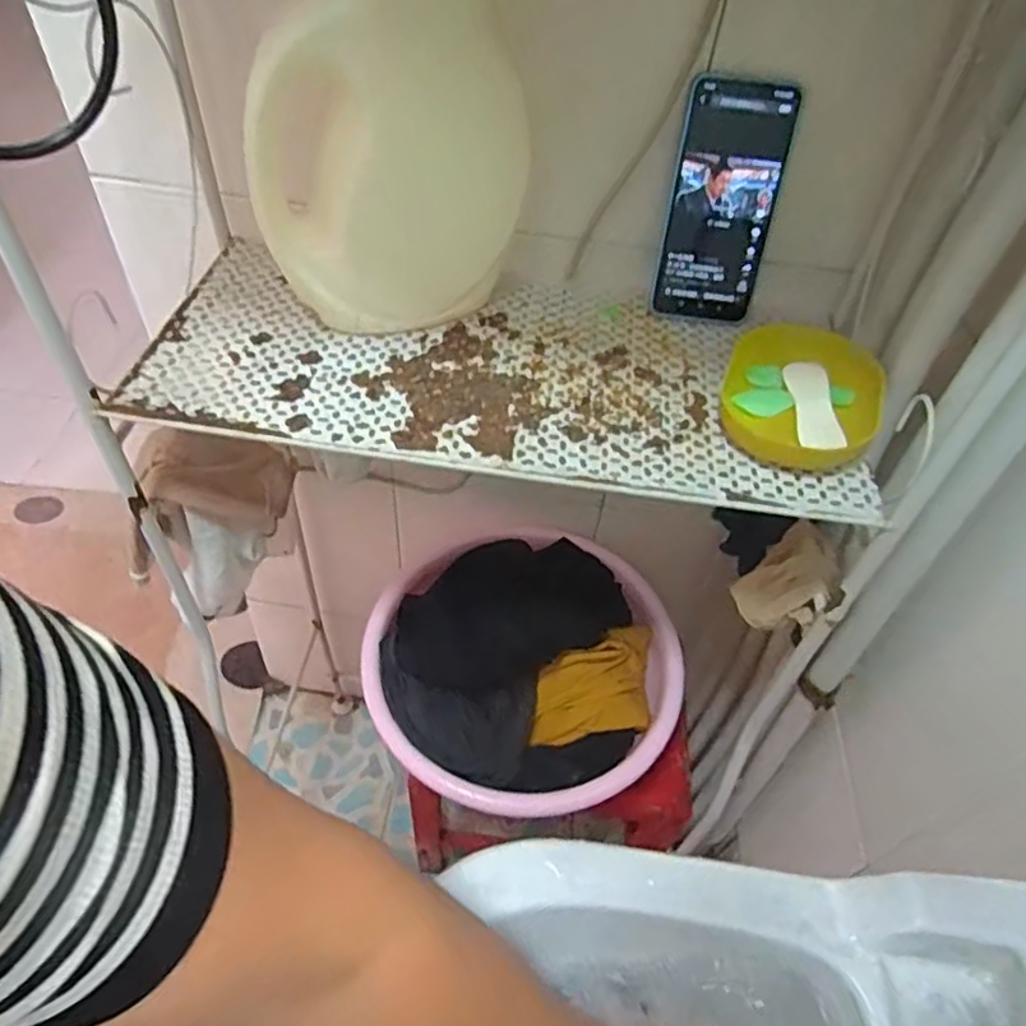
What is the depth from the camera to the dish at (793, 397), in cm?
51.5
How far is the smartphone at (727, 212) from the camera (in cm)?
57.2
